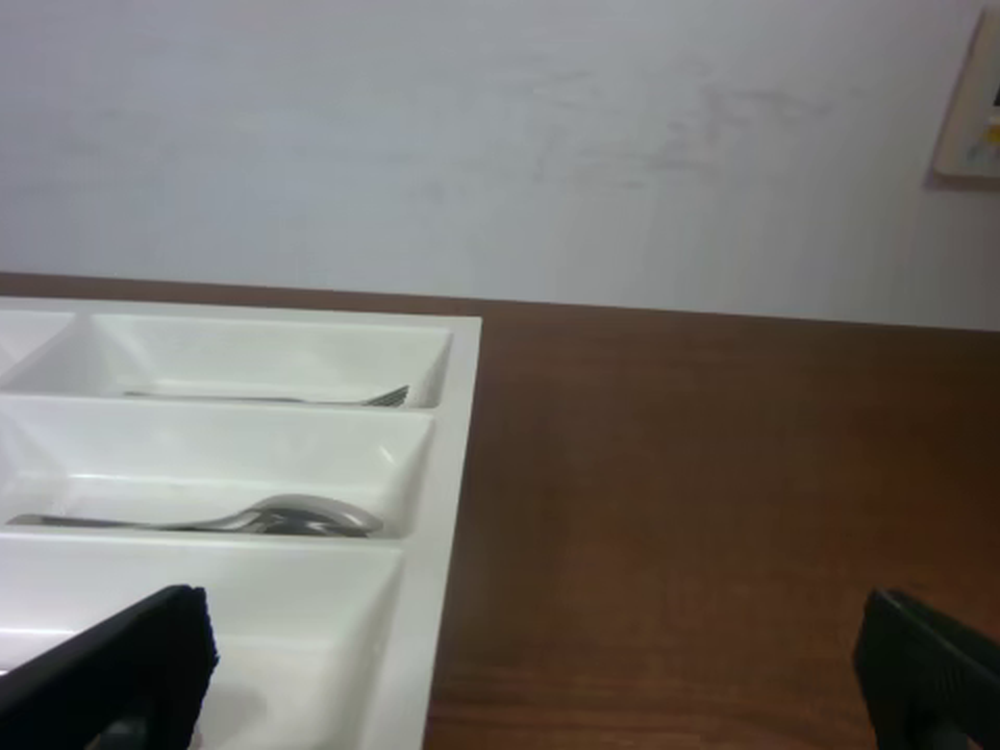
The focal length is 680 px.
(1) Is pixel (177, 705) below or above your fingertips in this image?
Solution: Below
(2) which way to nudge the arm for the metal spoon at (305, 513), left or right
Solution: Left
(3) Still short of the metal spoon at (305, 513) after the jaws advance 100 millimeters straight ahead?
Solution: Yes
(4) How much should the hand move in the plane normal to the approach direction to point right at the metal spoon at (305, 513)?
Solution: Left: 119 millimeters, down: 146 millimeters
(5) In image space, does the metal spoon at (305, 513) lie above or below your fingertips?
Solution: Above
